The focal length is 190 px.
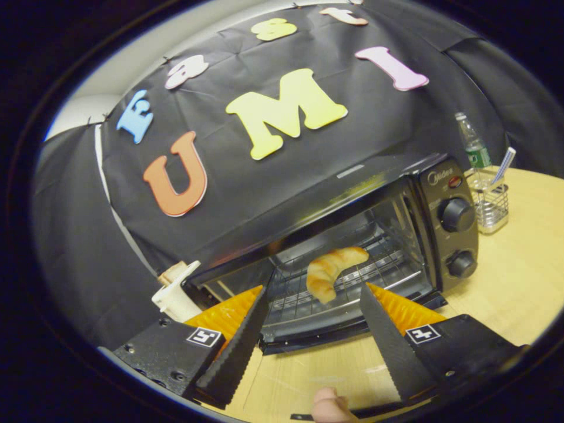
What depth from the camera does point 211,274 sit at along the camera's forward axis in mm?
201

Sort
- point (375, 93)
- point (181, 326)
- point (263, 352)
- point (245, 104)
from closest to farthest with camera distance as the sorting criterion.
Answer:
point (181, 326), point (263, 352), point (375, 93), point (245, 104)

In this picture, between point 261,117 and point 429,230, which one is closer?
point 429,230

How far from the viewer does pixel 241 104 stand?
1.869ft

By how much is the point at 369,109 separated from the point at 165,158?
0.757 m

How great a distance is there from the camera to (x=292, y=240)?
0.572ft

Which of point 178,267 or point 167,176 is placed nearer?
point 178,267

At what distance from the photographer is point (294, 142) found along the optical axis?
22.28 inches

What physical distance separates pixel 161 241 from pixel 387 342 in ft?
2.507

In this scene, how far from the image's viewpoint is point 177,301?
1.235 feet

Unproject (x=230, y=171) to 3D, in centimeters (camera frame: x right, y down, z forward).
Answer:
(-17.8, -15.0, 60.8)

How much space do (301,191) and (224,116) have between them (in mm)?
425

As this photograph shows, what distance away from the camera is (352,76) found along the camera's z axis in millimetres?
471

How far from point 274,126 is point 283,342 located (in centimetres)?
63.9

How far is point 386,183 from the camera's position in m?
0.145

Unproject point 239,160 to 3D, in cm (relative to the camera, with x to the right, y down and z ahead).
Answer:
(-14.4, -19.1, 60.0)

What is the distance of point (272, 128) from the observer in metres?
0.570
